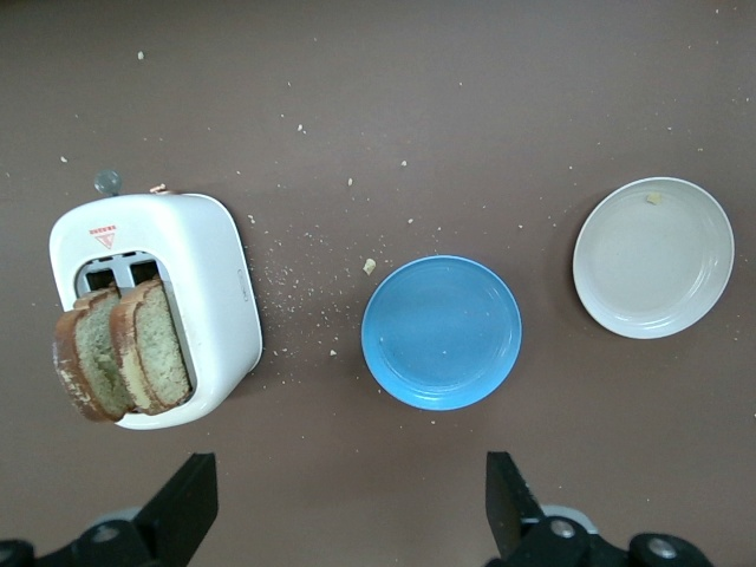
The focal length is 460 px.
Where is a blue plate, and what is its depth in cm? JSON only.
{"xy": [442, 325], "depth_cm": 58.3}
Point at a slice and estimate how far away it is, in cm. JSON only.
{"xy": [83, 347], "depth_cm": 36.4}
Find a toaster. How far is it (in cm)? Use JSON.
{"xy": [126, 239], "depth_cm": 40.6}
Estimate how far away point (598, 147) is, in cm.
55.2
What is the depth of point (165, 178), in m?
0.55
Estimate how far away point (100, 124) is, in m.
0.54
